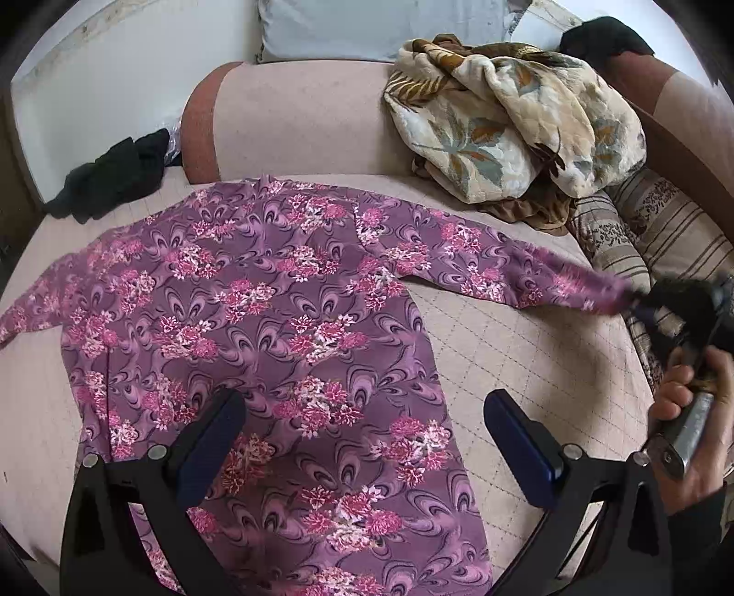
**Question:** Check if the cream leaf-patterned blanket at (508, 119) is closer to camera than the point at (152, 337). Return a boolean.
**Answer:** False

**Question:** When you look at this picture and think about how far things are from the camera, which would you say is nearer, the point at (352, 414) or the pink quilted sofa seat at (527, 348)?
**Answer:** The point at (352, 414) is closest.

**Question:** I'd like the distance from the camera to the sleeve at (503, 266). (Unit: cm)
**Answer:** The sleeve at (503, 266) sits about 32.9 centimetres away.

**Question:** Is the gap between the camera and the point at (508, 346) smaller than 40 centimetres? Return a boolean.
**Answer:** True

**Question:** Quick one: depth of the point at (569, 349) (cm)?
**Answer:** Maybe 27.9 centimetres.

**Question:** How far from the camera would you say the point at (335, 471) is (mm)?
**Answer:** It's about 192 millimetres away.

